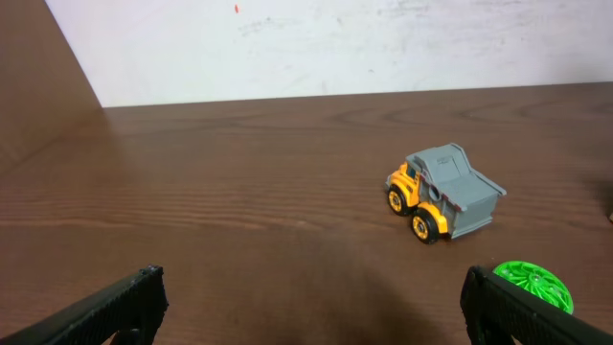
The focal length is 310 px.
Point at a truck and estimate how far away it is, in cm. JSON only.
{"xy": [442, 193], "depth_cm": 26.6}
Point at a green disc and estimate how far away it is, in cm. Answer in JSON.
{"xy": [529, 276], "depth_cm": 23.3}
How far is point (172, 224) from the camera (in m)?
0.36
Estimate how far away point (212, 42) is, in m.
0.57
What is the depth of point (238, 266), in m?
0.30
